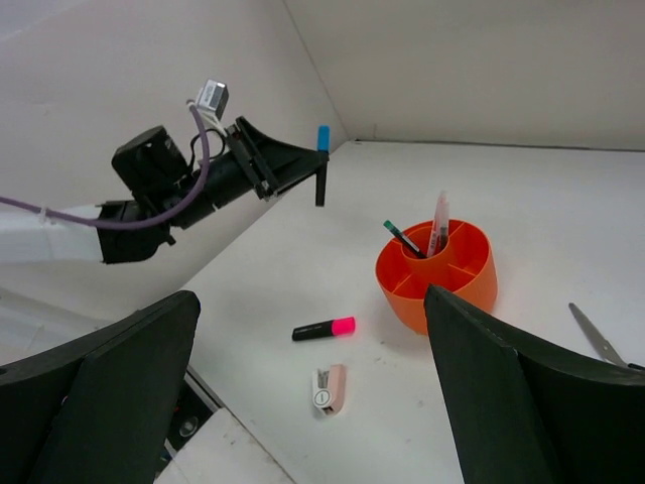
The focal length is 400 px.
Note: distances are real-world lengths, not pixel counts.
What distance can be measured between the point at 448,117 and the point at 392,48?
0.627ft

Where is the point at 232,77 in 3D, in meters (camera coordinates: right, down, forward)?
(-0.215, -0.392, 0.928)

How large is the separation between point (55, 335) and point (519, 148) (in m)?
1.00

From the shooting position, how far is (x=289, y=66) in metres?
1.02

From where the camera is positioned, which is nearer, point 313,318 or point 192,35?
point 313,318

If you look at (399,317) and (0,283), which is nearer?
(399,317)

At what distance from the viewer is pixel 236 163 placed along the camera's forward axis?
47.0 centimetres

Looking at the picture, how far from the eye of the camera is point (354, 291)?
2.169ft

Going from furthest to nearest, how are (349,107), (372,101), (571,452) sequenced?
(349,107) > (372,101) > (571,452)

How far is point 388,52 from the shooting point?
34.06 inches

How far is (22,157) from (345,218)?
2.000 ft

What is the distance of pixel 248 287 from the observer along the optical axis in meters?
0.80

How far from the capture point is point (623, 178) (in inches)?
23.79

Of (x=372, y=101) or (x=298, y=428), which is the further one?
(x=372, y=101)

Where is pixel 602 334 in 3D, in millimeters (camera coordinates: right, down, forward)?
(313, 101, 444)

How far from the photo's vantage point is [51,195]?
74.7 centimetres

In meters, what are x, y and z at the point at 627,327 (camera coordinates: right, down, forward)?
(0.338, 0.092, 0.439)

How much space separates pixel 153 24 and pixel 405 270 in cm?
70.8

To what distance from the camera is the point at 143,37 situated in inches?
31.24

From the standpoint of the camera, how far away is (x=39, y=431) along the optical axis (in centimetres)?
6.8

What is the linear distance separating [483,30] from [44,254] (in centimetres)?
75.4

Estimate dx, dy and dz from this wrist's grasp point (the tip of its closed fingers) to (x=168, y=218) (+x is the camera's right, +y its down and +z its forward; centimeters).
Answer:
(-17.2, -4.9, 30.3)

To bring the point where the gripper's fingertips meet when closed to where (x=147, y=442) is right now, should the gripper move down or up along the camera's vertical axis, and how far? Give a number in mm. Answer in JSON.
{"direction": "down", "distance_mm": 34}

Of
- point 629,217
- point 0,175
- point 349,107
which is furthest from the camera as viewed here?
point 349,107

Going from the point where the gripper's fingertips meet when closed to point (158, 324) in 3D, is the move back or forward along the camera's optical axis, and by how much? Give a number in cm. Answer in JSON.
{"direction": "back", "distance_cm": 3.5}

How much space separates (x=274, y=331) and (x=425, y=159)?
0.50 m

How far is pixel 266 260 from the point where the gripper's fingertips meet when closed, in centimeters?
70.4
